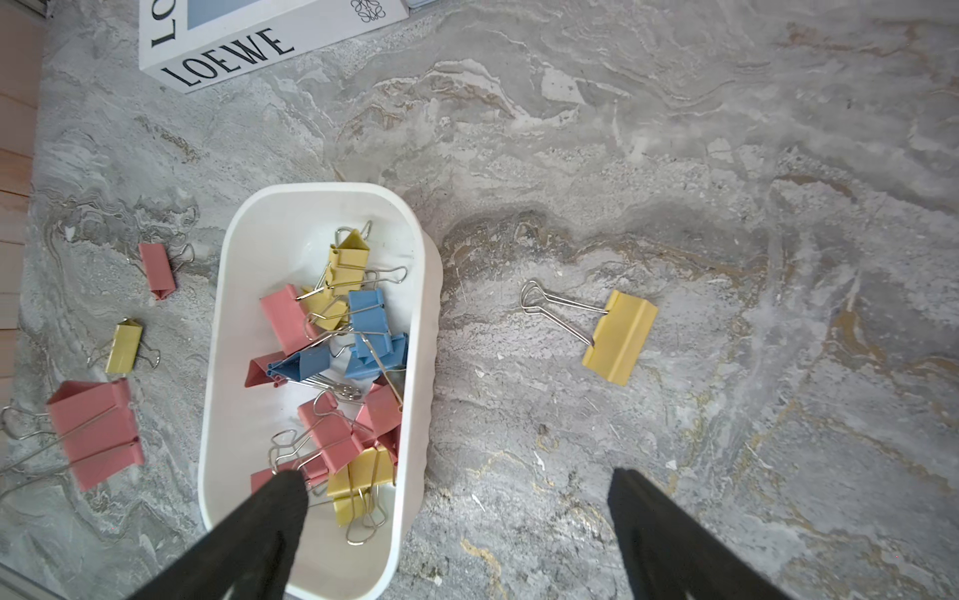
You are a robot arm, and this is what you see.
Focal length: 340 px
To bring the tool in line with the pink clip seen at (284,311), nudge it left.
In the gripper's own frame, the storage box seen at (205,40)'s up/down displacement from the approach line is 5.7 inches up.
The gap between the jaw tips and the yellow binder clip seen at (624,326) is about 6.1 inches.
The approach depth from the fingertips to the pink clip seen at (284,311) is about 6.6 inches.
Relative to the gripper, the storage box seen at (205,40) is on the left.
